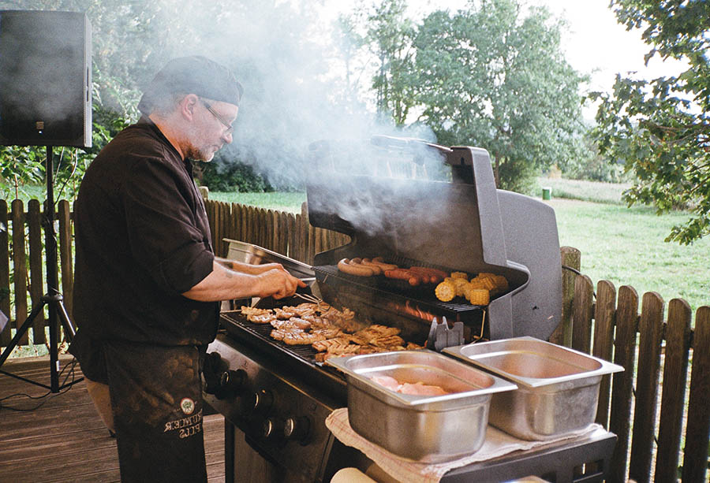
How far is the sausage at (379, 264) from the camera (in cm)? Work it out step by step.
Edges: (361, 261), (398, 267)
Real size ≈ 17.9 cm
Apparent size = √((398 − 361)² + (267 − 261)²) = 37 px
Focal length ≈ 560 px
Depth = focal length × real size ÷ apparent size = 560 × 17.9 ÷ 37 = 270.9 cm
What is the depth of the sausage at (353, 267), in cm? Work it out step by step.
Edges: (337, 263), (373, 272)
Real size ≈ 17.4 cm
Apparent size = √((373 − 337)² + (272 − 263)²) = 37 px
Depth = focal length × real size ÷ apparent size = 560 × 17.4 ÷ 37 = 263.4 cm
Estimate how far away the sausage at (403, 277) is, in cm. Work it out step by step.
Edges: (385, 270), (421, 282)
Real size ≈ 16.8 cm
Apparent size = √((421 − 385)² + (282 − 270)²) = 38 px
Depth = focal length × real size ÷ apparent size = 560 × 16.8 ÷ 38 = 247.6 cm
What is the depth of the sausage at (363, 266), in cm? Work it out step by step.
Edges: (343, 266), (382, 268)
Real size ≈ 18.6 cm
Apparent size = √((382 − 343)² + (268 − 266)²) = 39 px
Depth = focal length × real size ÷ apparent size = 560 × 18.6 ÷ 39 = 267.1 cm
